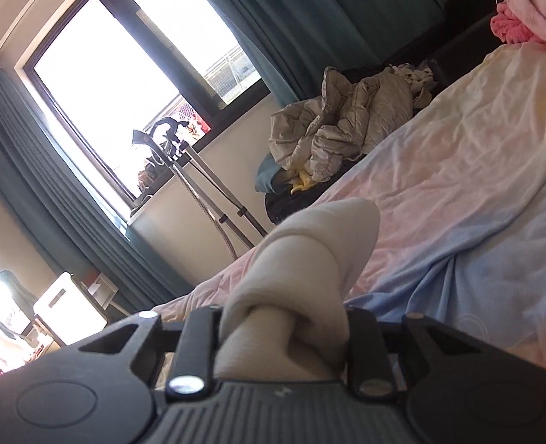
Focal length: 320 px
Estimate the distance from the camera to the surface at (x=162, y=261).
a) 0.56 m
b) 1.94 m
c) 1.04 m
b
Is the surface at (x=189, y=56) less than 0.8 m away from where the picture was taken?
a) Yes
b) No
b
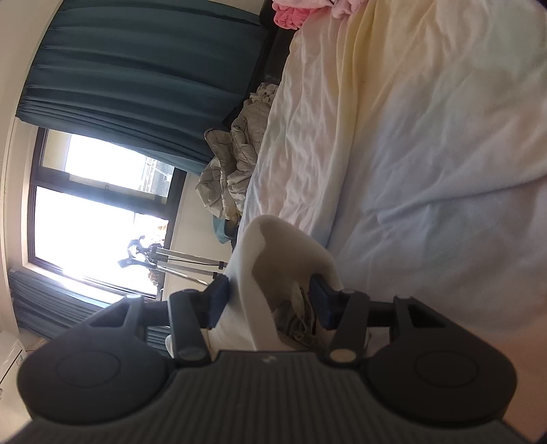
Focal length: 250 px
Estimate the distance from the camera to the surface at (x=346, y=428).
0.03 m
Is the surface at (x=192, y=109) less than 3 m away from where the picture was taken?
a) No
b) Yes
b
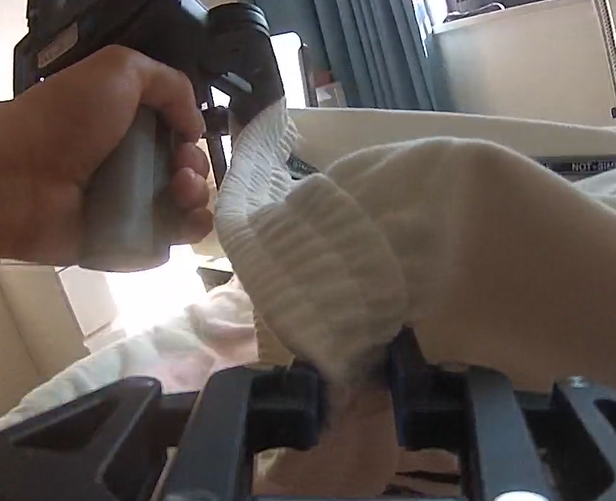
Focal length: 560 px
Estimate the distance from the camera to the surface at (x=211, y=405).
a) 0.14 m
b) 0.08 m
b
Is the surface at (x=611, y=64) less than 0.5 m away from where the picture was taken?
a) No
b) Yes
a
